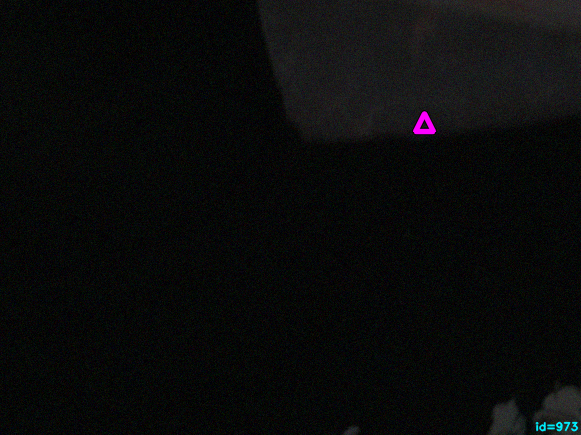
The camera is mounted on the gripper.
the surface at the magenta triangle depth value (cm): 44.4
